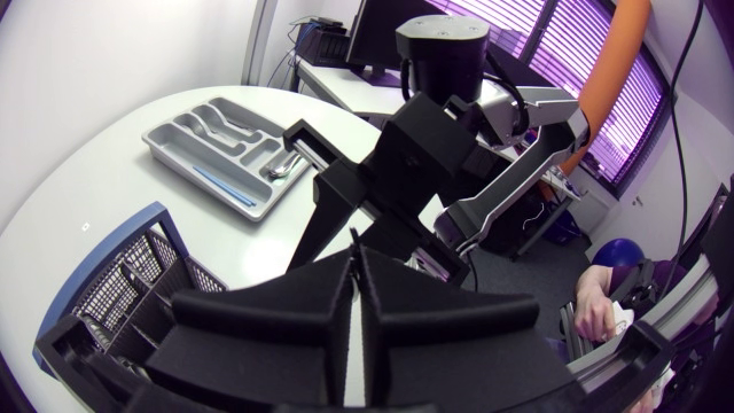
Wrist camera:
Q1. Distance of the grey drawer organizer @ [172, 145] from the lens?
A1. Roughly 51.5 centimetres from the viewpoint.

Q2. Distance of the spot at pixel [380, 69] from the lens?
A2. Roughly 141.4 centimetres from the viewpoint.

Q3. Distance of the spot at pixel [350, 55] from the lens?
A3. Roughly 111.6 centimetres from the viewpoint.

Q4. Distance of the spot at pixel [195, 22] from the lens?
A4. Roughly 66.0 centimetres from the viewpoint.

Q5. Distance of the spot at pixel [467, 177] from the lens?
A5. Roughly 230.4 centimetres from the viewpoint.

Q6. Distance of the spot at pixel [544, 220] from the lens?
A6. Roughly 157.7 centimetres from the viewpoint.

